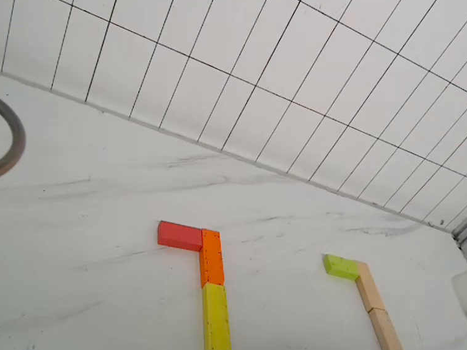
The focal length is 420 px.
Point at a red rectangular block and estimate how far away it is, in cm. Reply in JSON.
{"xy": [174, 235], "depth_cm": 56.8}
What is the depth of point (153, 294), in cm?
50.4
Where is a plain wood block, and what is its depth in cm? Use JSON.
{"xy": [385, 332], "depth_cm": 63.5}
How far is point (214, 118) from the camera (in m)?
0.780
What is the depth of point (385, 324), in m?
0.648
